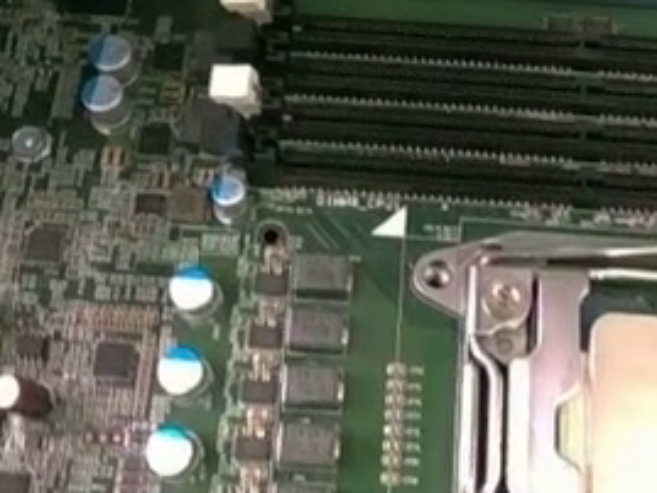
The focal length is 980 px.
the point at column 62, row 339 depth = 7.2 inches
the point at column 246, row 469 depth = 6.9 inches
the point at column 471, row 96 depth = 7.6 inches
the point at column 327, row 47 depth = 7.8 inches
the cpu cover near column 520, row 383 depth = 6.8 inches
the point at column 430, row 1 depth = 8.0 inches
